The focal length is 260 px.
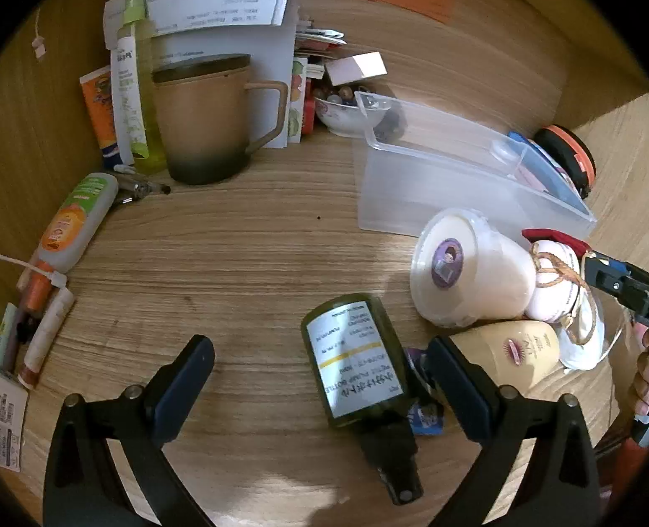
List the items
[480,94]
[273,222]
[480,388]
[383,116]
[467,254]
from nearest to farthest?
[480,388], [467,254], [273,222], [383,116], [480,94]

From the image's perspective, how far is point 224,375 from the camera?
11.4 cm

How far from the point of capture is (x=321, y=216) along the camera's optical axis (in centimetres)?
20.0

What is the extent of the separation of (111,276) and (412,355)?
8.05 inches

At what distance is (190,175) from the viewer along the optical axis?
0.198 metres

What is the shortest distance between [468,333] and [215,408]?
13.4 centimetres

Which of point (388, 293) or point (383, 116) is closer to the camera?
point (388, 293)

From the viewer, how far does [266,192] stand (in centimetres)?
21.4

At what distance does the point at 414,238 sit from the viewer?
0.198 m

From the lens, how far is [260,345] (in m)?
0.128

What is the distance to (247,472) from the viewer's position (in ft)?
0.277

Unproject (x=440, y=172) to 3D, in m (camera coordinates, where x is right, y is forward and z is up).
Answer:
(0.075, 0.147, 0.059)

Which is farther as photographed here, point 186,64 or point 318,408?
point 186,64

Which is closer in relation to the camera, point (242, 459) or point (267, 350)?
point (242, 459)

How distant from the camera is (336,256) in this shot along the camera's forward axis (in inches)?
6.89

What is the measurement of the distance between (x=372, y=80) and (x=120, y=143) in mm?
355

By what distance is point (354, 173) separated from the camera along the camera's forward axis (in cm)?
25.0

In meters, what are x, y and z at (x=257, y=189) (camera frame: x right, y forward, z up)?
(-0.059, 0.215, 0.065)

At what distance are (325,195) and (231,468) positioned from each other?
0.209 metres

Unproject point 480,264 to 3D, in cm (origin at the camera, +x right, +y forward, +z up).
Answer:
(7.2, 10.4, 0.0)

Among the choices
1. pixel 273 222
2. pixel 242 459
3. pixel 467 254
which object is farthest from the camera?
pixel 273 222

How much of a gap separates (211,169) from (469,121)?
29.4 cm

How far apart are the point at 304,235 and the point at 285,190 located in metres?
0.059
